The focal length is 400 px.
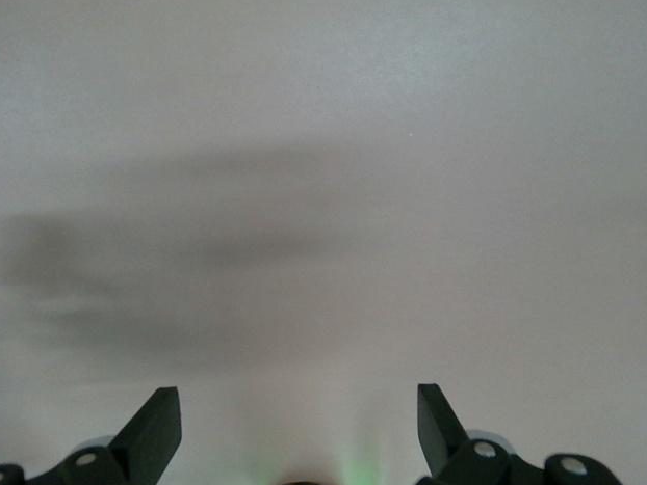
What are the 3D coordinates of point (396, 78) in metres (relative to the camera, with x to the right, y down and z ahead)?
(0.081, -0.182, 0.445)

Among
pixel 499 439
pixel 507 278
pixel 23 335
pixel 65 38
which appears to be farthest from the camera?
pixel 499 439

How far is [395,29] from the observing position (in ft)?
1.408

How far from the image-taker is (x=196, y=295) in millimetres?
538

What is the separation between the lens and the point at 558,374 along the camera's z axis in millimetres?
575

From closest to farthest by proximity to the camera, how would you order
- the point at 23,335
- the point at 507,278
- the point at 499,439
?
the point at 507,278 → the point at 23,335 → the point at 499,439

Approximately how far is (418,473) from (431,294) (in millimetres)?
324

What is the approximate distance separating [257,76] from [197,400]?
1.509ft

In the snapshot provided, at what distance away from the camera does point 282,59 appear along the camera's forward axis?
441 mm

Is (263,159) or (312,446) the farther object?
(312,446)

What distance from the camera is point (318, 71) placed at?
1.456ft

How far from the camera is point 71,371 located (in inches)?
22.82

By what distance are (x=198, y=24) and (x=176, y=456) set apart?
61.7 centimetres

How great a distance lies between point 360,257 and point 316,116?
0.181 metres

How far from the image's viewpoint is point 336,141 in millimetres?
469

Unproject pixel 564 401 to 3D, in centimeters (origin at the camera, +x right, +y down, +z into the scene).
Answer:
(35.9, 23.8, 59.1)

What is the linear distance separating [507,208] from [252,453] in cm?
52.5

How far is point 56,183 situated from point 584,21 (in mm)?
627

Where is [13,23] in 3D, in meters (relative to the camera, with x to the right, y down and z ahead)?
(-0.332, -0.235, 0.432)

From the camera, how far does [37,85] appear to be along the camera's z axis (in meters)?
0.452

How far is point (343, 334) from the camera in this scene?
55.6cm

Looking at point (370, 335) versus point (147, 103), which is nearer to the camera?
point (147, 103)

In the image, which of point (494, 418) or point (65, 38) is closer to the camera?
point (65, 38)
